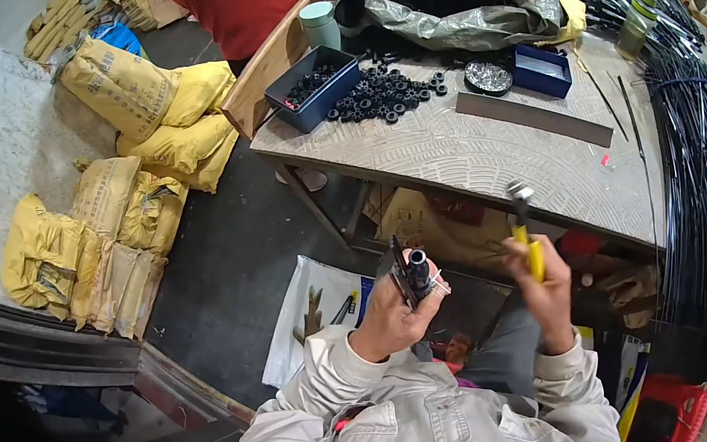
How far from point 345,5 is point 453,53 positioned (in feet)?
0.767

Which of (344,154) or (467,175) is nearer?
(467,175)

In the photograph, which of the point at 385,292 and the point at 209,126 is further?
the point at 209,126

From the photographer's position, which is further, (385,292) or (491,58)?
(491,58)

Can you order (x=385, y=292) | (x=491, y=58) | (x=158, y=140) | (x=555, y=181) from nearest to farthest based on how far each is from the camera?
(x=385, y=292) < (x=555, y=181) < (x=491, y=58) < (x=158, y=140)

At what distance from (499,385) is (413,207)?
0.687 meters

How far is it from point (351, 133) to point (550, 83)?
0.377m

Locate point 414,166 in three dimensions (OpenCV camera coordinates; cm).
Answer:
(8.9, -8.0, 44.5)

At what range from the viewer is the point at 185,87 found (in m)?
1.312

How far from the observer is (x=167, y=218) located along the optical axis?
130.9 centimetres

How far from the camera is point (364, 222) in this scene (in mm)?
1147

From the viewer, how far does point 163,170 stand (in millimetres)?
1376

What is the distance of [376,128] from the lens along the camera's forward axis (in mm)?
481

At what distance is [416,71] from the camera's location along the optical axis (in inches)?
20.09

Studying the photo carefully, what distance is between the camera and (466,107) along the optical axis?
45.7 cm

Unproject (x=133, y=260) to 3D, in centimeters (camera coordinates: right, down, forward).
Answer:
(-99.1, 16.8, 113.6)

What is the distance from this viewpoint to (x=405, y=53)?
532 mm

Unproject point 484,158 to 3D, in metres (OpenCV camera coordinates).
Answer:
(0.193, -0.095, 0.427)

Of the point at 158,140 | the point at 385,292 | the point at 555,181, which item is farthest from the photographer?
the point at 158,140

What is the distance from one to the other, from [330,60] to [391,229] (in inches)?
26.88

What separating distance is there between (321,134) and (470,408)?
1.456 feet

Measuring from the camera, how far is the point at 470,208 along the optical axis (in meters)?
0.987

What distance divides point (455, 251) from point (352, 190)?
1.724ft
